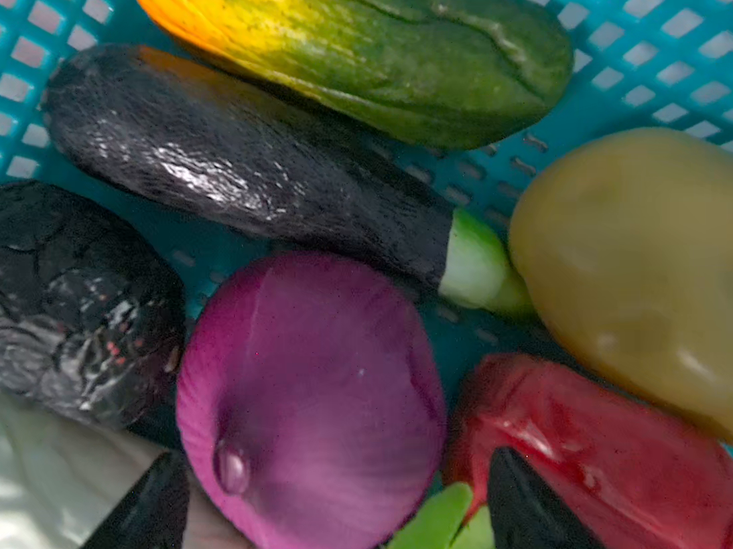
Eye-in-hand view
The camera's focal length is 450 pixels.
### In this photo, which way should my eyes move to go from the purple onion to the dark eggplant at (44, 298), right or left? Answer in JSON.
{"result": "left"}

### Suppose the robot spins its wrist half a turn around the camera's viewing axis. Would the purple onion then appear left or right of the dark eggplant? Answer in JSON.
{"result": "left"}

